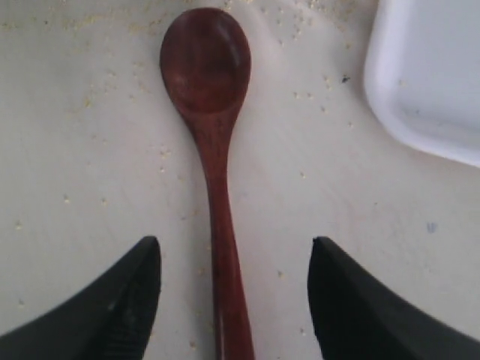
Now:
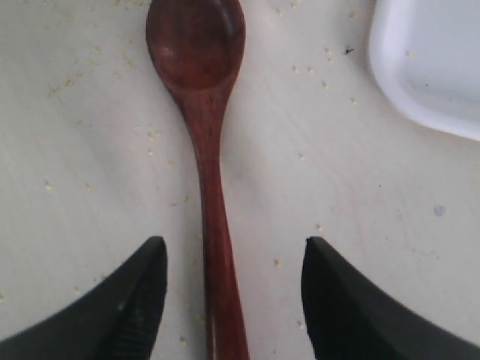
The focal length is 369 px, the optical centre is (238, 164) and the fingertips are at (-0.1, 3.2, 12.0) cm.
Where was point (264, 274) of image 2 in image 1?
[269, 285]
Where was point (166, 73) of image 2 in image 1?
[178, 98]
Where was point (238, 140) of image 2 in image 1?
[245, 160]
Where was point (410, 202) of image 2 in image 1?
[404, 219]
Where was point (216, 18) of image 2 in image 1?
[224, 50]
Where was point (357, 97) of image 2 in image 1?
[354, 122]
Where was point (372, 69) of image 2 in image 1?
[367, 96]
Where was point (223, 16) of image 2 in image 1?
[231, 49]
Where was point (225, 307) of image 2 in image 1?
[232, 315]
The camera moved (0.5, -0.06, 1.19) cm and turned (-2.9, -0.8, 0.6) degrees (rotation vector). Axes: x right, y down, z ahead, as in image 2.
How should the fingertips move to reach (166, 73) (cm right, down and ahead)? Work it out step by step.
In image 1: (178, 98)
Lens distortion: small
Corrected for the turn = (178, 98) rotated by (2.9, 0.8, -0.6) degrees = (182, 79)
Disparity in x = 182 - 166 = 16 px
Pixels from centre = 182 - 238 = -56 px
Depth = (focal length * move right - pixels from centre * move ahead) / disparity = (369 * 0.5 - (-56) * 1.19) / 16 = (184.5 - (-66.64)) / 16 = 251.14 / 16 = 15.7 cm
Right of the camera = (x - centre x) * depth / focal length = (166 - 238) * 15.7 / 369 = -3.1 cm
Down from the camera = (y - centre y) * depth / focal length = (73 - 164) * 15.7 / 369 = -3.9 cm
Offset = (right, down, depth) - fingertips = (-3.1, -3.9, 15.7) - (-0.1, 3.2, 12.0) = (-3.0, -7.1, 3.7) cm
Is that point where the fingertips would close? no
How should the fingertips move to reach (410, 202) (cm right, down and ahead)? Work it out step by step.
In image 1: (404, 219)
Lens distortion: small
Corrected for the turn = (404, 219) rotated by (2.9, 0.8, -0.6) degrees = (410, 199)
Disparity in y = 199 - 202 = -3 px, too small to triangulate
Depth by eye ≈ 14.9 cm
Right of the camera = (x - centre x) * depth / focal length = (410 - 238) * 14.9 / 369 = 6.9 cm
Down from the camera = (y - centre y) * depth / focal length = (202 - 164) * 14.9 / 369 = 1.5 cm
Offset = (right, down, depth) - fingertips = (6.9, 1.5, 14.9) - (-0.1, 3.2, 12.0) = (7.0, -1.7, 2.9) cm
Is that point where the fingertips would close? no
